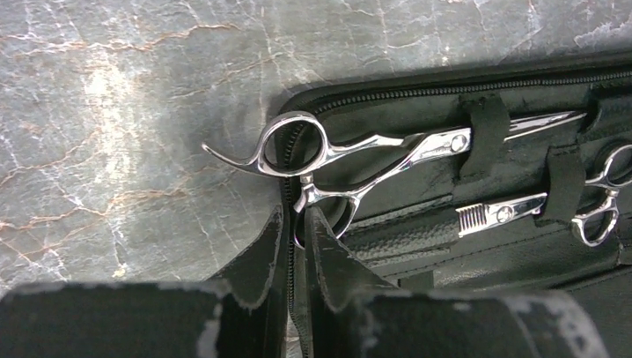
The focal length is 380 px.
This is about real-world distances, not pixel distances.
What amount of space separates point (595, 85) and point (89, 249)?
0.22m

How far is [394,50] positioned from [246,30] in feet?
0.19

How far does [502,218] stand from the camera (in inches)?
7.01

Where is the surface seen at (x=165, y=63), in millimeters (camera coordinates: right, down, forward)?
(-52, -40, 129)

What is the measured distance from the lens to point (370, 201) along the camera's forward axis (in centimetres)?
16.2

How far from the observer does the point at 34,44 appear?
4.58 inches

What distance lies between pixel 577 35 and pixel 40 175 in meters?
0.23

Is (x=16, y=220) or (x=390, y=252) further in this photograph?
(x=390, y=252)

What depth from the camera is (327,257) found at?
9.4cm

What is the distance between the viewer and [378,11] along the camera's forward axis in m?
0.14

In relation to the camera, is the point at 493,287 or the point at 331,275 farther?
the point at 493,287

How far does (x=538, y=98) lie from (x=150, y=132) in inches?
6.24

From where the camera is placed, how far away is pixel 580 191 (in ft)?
0.60

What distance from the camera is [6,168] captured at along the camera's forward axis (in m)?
0.13

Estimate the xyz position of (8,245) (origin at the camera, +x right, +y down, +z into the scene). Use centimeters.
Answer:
(-11.1, 2.4, 13.4)

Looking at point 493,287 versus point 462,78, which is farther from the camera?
point 493,287

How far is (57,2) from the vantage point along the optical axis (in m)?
0.12

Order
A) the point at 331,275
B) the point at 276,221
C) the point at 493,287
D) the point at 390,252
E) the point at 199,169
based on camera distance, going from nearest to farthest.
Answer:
the point at 331,275, the point at 276,221, the point at 199,169, the point at 390,252, the point at 493,287

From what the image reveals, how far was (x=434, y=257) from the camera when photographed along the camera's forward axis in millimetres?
178

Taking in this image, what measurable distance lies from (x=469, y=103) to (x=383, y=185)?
4.8 centimetres

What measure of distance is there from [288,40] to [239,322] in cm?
11.9

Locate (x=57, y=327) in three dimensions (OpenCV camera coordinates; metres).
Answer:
(-0.022, 0.012, 0.031)

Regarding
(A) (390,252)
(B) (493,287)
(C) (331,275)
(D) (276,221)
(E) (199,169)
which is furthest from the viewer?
(B) (493,287)
